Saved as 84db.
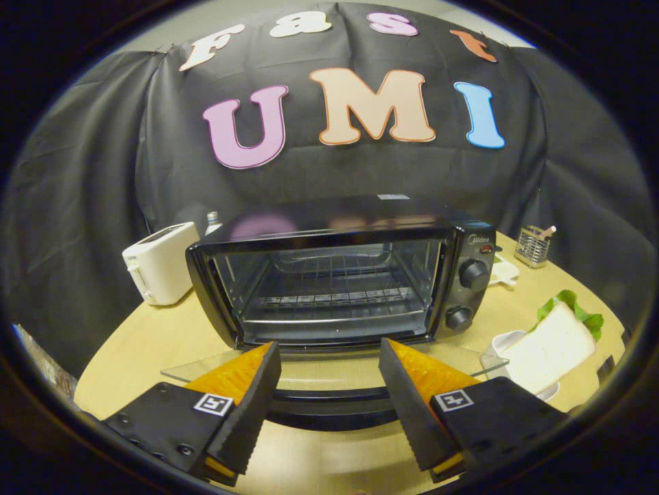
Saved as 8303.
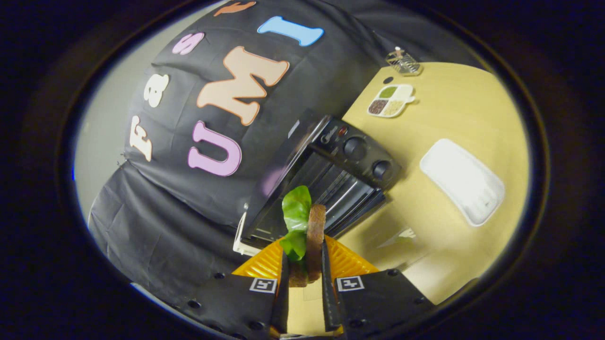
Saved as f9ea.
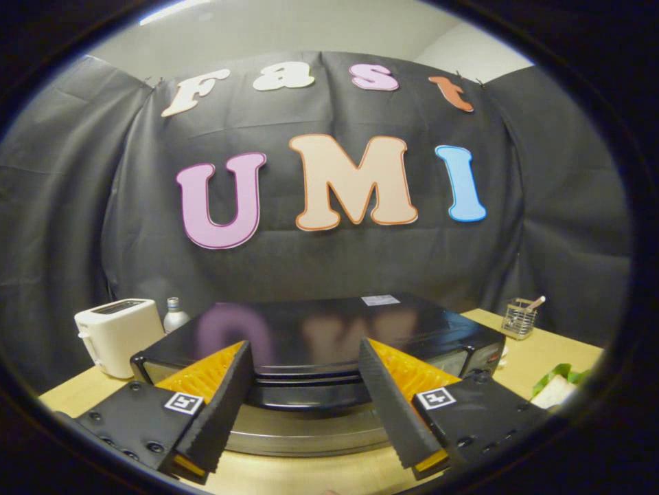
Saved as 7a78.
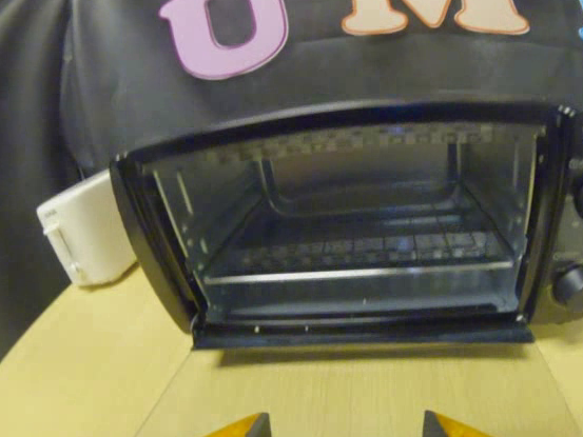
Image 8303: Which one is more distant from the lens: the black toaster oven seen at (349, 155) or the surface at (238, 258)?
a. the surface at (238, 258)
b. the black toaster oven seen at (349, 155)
a. the surface at (238, 258)

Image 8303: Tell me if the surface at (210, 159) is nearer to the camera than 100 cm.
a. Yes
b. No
a. Yes

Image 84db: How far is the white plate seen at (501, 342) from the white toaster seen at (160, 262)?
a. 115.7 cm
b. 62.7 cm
b. 62.7 cm

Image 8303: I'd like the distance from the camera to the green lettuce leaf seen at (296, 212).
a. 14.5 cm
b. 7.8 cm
a. 14.5 cm

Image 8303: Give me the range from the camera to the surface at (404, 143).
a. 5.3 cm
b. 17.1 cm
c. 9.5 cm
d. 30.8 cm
d. 30.8 cm

